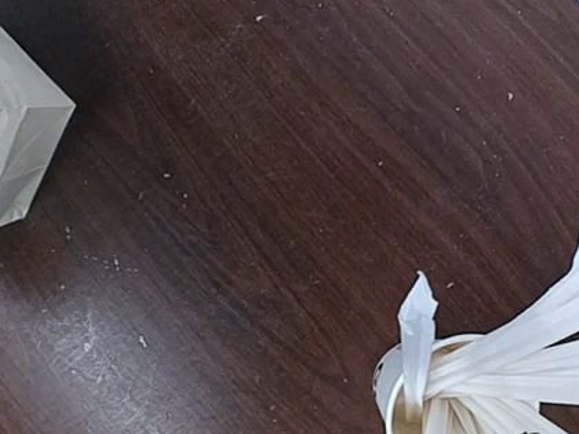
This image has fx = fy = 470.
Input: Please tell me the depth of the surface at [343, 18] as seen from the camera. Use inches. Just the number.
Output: 14.6
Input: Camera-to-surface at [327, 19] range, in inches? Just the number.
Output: 14.6
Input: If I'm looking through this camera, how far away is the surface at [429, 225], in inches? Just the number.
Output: 13.5
